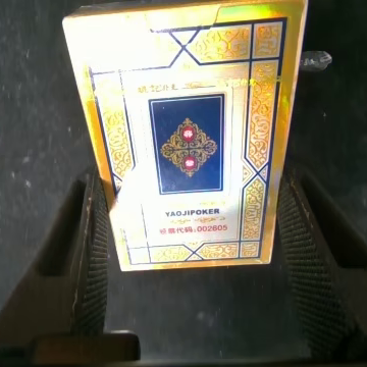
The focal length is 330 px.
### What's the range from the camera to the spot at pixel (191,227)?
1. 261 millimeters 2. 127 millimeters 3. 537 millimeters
2. 127 millimeters

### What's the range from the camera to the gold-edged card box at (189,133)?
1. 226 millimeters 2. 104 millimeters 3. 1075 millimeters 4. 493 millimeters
2. 104 millimeters

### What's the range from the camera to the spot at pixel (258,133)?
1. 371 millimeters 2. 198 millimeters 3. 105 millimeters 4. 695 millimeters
3. 105 millimeters

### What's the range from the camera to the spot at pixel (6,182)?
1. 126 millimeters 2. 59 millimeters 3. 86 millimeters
1. 126 millimeters

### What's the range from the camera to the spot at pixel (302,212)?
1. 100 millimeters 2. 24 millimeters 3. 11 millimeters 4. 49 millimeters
1. 100 millimeters

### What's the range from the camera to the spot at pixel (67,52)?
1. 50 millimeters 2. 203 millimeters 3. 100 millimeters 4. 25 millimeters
3. 100 millimeters

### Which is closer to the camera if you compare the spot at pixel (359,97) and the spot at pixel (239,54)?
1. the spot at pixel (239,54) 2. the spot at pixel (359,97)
1. the spot at pixel (239,54)

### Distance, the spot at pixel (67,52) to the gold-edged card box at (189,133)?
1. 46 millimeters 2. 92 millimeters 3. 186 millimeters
1. 46 millimeters

